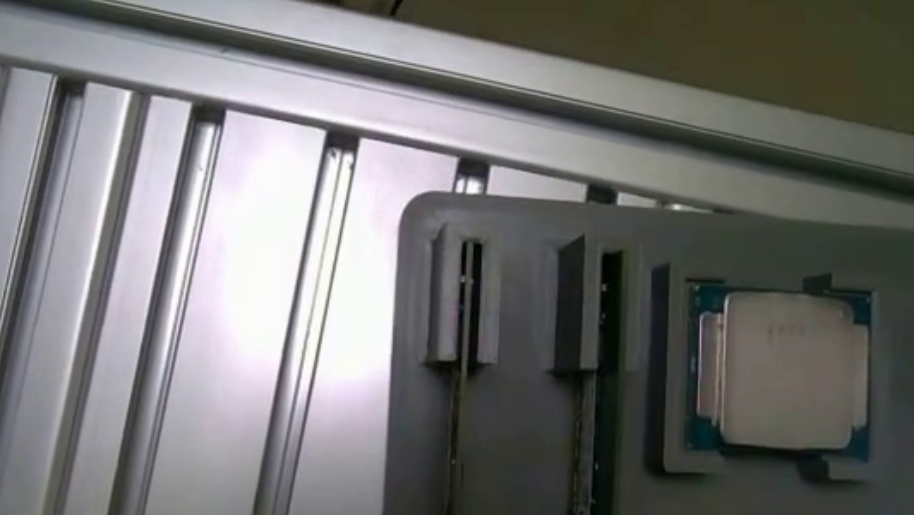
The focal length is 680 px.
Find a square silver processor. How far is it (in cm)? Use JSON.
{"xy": [781, 387], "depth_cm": 18.0}
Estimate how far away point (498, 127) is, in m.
0.200
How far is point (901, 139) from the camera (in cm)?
20.7
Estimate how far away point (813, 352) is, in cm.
18.1
